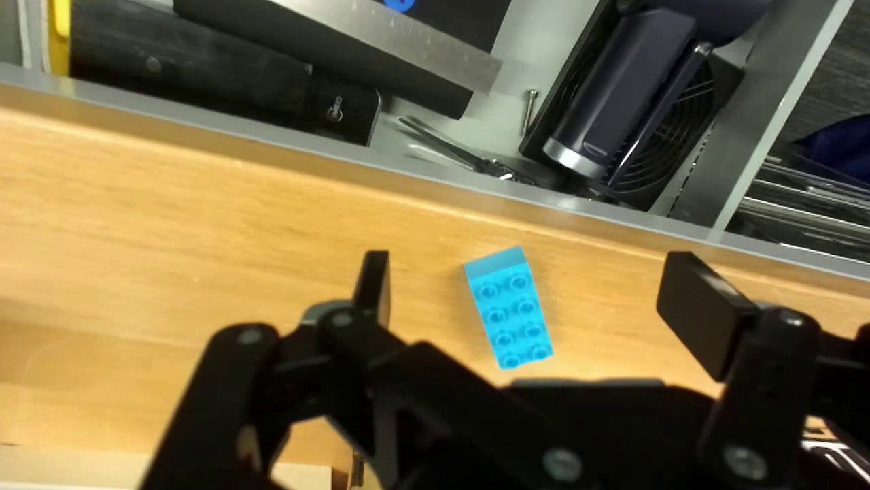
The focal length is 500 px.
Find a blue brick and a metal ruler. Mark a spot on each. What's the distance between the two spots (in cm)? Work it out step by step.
Blue brick: pixel (510, 309), depth ≈ 27.6 cm
Metal ruler: pixel (408, 41), depth ≈ 33.5 cm
Difference across the image ≈ 18.3 cm
Depth difference = 33.5 − 27.6 = 5.9 cm
Total distance = √(difference across the image² + depth difference²) = √(18.3² + 5.9²) = 19.2 cm
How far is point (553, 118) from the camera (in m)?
0.383
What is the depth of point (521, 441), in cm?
7.0
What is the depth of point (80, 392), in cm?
31.6
